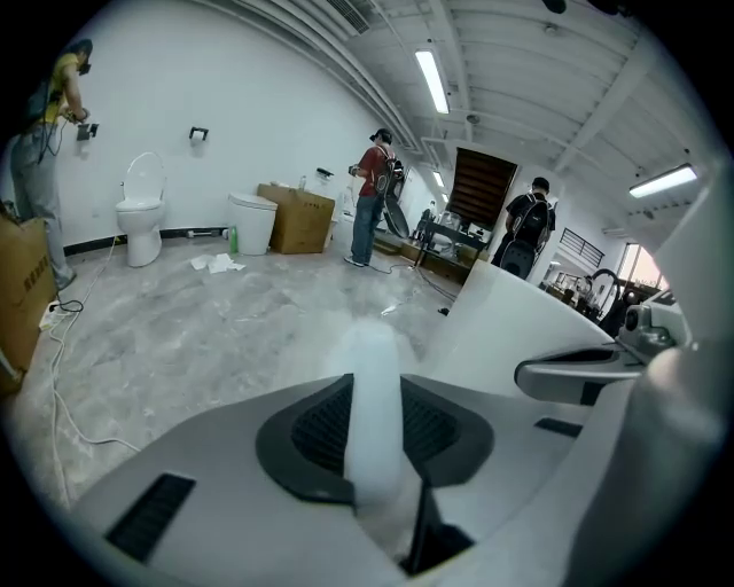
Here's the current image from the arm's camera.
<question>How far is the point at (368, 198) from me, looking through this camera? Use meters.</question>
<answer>I'd say 1.75 m.</answer>
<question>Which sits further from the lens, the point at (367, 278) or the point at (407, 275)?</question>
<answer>I think the point at (407, 275).</answer>
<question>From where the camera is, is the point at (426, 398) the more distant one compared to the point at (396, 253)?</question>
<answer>no</answer>
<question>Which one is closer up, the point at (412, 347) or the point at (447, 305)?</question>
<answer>That would be the point at (412, 347).</answer>
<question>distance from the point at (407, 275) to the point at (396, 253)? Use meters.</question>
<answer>Roughly 1.31 m in a straight line.</answer>
